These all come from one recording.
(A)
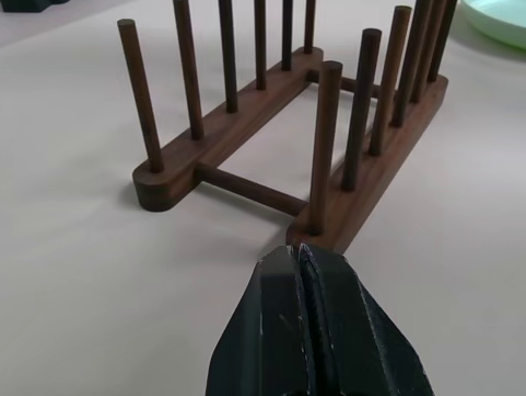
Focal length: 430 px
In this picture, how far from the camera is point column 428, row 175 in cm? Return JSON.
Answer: {"value_cm": 25.9}
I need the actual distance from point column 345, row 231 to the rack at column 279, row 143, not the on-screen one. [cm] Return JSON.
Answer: {"value_cm": 10.5}
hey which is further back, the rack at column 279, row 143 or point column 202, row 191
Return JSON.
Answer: {"value": "rack at column 279, row 143"}
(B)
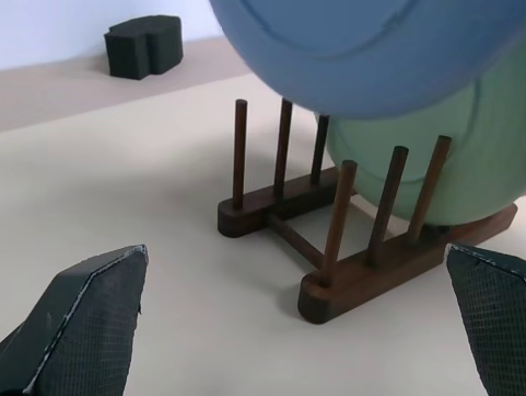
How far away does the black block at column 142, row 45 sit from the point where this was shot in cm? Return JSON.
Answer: {"value_cm": 58.2}
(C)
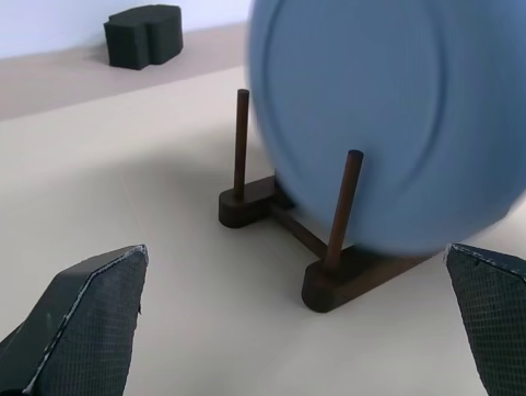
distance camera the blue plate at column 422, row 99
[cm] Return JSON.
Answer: {"value_cm": 19.4}
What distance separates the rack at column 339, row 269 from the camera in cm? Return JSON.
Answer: {"value_cm": 25.2}
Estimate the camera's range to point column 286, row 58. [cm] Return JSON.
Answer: {"value_cm": 25.4}
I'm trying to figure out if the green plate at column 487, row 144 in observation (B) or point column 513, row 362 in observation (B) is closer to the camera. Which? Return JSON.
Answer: {"value": "point column 513, row 362 in observation (B)"}
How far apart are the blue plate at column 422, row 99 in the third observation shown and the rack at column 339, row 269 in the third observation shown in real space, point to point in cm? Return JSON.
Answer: {"value_cm": 10.6}
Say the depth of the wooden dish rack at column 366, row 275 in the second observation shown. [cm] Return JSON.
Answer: {"value_cm": 25.6}
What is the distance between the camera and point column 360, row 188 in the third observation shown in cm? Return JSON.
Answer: {"value_cm": 23.5}
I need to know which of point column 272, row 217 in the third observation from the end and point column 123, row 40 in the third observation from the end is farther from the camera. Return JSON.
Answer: {"value": "point column 272, row 217 in the third observation from the end"}
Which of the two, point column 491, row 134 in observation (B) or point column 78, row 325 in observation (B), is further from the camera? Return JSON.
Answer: {"value": "point column 491, row 134 in observation (B)"}
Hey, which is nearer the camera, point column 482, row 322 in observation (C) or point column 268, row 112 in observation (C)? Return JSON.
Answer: {"value": "point column 482, row 322 in observation (C)"}
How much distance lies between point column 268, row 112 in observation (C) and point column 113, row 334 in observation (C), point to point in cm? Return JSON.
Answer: {"value_cm": 21.6}
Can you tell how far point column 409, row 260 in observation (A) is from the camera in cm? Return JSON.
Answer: {"value_cm": 20.7}
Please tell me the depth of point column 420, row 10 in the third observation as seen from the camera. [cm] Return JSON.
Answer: {"value_cm": 18.2}
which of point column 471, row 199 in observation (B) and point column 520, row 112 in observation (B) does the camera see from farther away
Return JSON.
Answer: {"value": "point column 471, row 199 in observation (B)"}
